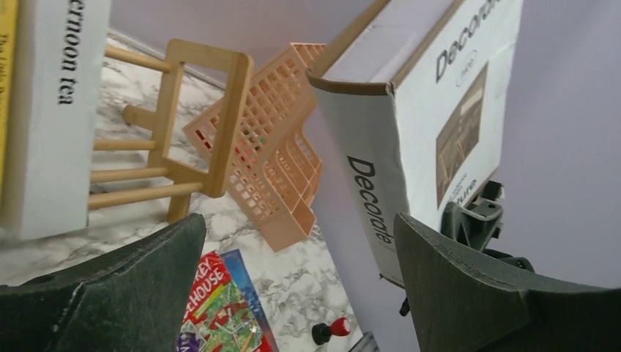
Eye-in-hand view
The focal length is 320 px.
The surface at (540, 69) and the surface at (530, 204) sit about 309mm from each other.
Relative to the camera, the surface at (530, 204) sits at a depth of 710mm.
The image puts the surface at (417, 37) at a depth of 122mm.
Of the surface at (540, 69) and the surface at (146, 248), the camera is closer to the surface at (146, 248).
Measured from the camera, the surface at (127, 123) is 512mm away.
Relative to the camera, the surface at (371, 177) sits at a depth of 154mm.
